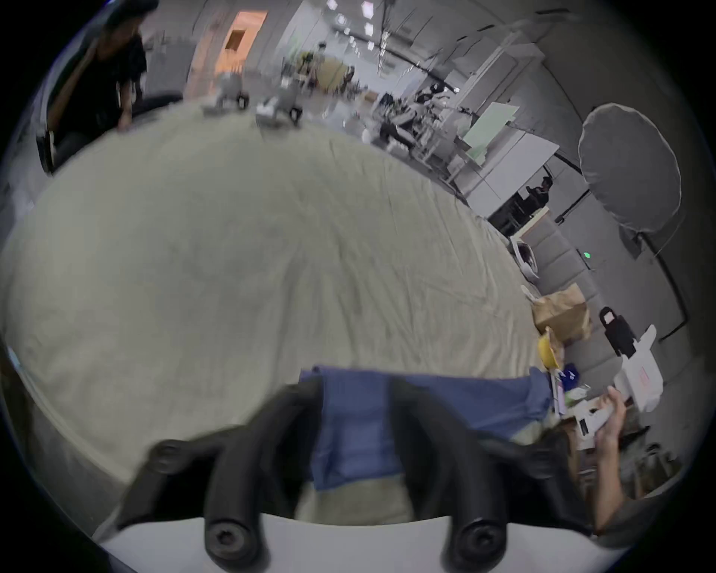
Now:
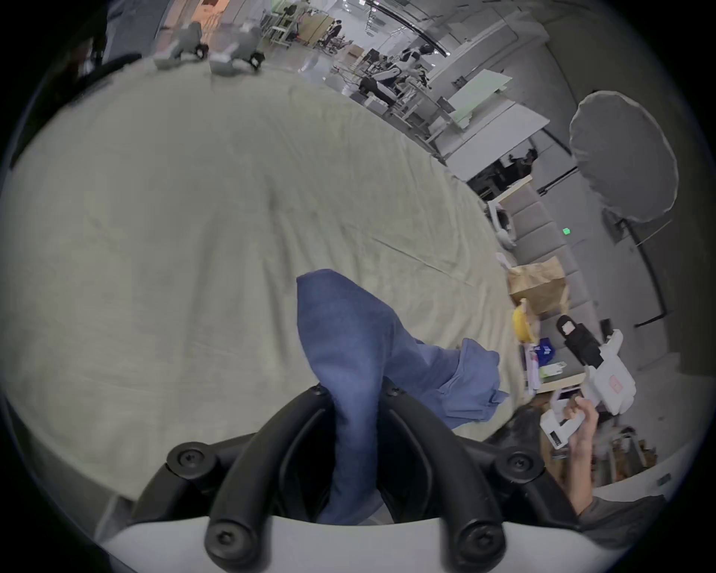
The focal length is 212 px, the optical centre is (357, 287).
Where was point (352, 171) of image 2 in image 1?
[395, 220]
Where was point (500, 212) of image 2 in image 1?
[522, 246]
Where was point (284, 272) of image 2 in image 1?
[355, 306]
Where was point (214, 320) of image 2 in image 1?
[303, 344]
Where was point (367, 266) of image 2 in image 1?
[416, 304]
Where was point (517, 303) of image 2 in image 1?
[542, 332]
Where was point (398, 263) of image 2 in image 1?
[439, 301]
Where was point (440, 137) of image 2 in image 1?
[460, 176]
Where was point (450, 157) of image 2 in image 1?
[470, 195]
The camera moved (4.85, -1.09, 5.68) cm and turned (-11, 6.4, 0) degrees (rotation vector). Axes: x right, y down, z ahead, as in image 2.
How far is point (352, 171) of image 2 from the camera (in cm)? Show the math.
Match in image 1: (395, 220)
Lens distortion: too large to triangulate
Depth ≈ 40.7 cm
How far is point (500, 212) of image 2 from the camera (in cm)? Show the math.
Match in image 1: (522, 246)
Lens distortion: too large to triangulate
Depth ≈ 97.6 cm
